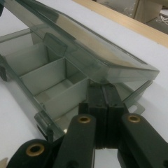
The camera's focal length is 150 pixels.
dist the inner dividers at (54, 75) to point (71, 103) (millimetres)? Return JSON. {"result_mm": 50}
Compare point (157, 31) with point (149, 129): which one is closer to the camera? Return JSON. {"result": "point (149, 129)"}
Point (149, 129) is how far from point (130, 20) (millimetres)? Return JSON. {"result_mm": 425}
I'm wondering how far point (157, 31) is from point (45, 35). In millimetres, please. Return JSON. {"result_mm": 344}
Please identify which of the inner dividers at (54, 75) and point (130, 20) is nearest the camera. Return JSON. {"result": "inner dividers at (54, 75)"}
what is distance of point (45, 35) to the camera
In millimetres, please. Return JSON. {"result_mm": 151}
Identify whichever of point (117, 40) and point (1, 12) lies farther from the camera. Return JSON. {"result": "point (117, 40)"}
